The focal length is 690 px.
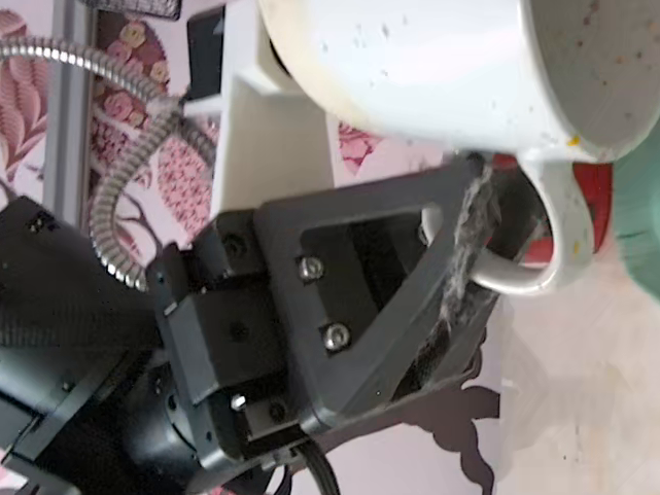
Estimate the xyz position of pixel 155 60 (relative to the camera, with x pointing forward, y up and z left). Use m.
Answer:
(0.825, 0.186, 0.167)

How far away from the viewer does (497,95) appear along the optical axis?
0.511 feet

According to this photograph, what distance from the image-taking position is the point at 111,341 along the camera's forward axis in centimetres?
28.6

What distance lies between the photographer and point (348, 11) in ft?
0.57

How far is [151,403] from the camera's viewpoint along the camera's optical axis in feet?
0.96

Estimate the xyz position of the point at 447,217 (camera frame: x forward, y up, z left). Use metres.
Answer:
(0.195, 0.008, -0.033)

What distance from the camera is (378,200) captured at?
0.21 meters

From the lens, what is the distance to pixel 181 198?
0.81 meters

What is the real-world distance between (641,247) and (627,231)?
0.043ft

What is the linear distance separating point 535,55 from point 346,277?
10.2 centimetres

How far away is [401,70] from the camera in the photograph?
0.562 ft

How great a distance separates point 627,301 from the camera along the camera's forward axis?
13.72 inches

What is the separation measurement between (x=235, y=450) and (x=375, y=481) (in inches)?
23.96

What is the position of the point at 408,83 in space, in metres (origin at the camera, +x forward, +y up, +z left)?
(0.172, 0.038, -0.020)

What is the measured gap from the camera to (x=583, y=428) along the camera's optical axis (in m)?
0.42
